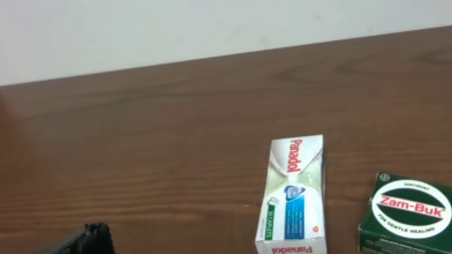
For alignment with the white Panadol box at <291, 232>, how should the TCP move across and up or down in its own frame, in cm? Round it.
right 1 cm; down 13 cm

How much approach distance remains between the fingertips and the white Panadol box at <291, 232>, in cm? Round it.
around 13 cm

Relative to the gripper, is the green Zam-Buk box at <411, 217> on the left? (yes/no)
no

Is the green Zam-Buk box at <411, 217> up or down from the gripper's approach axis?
down

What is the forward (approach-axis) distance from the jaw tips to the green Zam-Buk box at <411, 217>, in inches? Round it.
around 5 in

